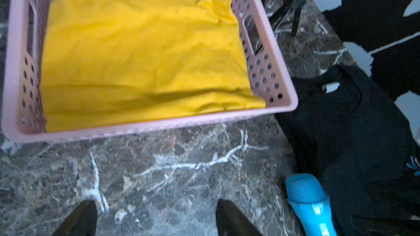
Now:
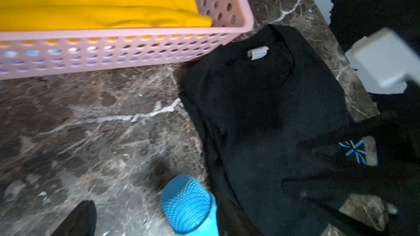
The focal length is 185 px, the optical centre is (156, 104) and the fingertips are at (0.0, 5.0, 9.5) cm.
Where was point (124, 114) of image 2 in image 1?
[190, 162]
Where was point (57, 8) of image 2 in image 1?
[167, 103]
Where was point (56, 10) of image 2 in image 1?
[166, 104]
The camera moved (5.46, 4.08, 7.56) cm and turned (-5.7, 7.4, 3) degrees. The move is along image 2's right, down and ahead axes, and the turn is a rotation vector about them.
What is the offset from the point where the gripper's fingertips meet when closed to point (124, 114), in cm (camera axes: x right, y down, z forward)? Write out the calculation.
In image 1: (190, 162)
Lens distortion: small
Corrected for the turn = (190, 162) rotated by (5.7, -7.4, -3) degrees = (168, 140)
Shift in x = 168 - 124 = 44 px
Pixels from centre = 168 - 156 = 12 px
Depth = (focal length * move right - pixels from centre * move ahead) / shift = (185 * 5.46 - 12 * 7.56) / 44 = (1010.1 - 90.72) / 44 = 919.38 / 44 = 20.9 cm
Right of the camera = (x - centre x) * depth / focal length = (124 - 156) * 20.9 / 185 = -3.6 cm
Down from the camera = (y - centre y) * depth / focal length = (114 - 104) * 20.9 / 185 = 1.1 cm
From the fingertips = (right, down, depth) - fingertips = (-3.6, 1.1, 20.9) - (0.0, 5.0, 9.5) = (-3.6, -3.9, 11.4) cm
Between the fingers? no
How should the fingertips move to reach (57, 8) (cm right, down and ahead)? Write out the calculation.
In image 1: (167, 103)
Lens distortion: small
Corrected for the turn = (167, 103) rotated by (5.7, -7.4, -3) degrees = (143, 85)
Shift in x = 143 - 57 = 86 px
Pixels from centre = 143 - 156 = -13 px
Depth = (focal length * move right - pixels from centre * move ahead) / shift = (185 * 5.46 - (-13) * 7.56) / 86 = (1010.1 - (-98.28)) / 86 = 1108.38 / 86 = 12.9 cm
Right of the camera: about -6.9 cm
Down from the camera: about -6.2 cm
From the fingertips = (right, down, depth) - fingertips = (-6.9, -6.2, 12.9) - (0.0, 5.0, 9.5) = (-6.9, -11.2, 3.4) cm
Between the fingers? no
